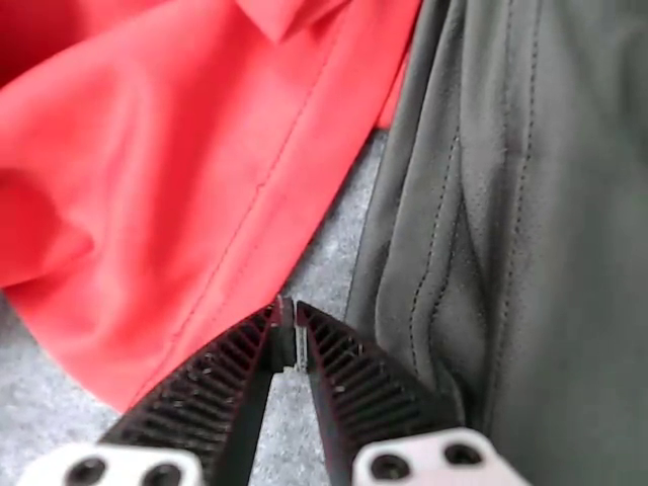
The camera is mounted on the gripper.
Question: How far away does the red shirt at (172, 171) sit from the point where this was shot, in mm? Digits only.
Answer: 106

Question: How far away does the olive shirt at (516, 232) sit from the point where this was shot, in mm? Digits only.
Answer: 119

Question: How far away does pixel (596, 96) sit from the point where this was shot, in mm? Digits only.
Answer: 113

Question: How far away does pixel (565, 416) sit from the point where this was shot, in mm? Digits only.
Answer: 124

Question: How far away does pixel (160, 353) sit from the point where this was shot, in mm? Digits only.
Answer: 124

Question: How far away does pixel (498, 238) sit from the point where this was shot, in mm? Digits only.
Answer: 120

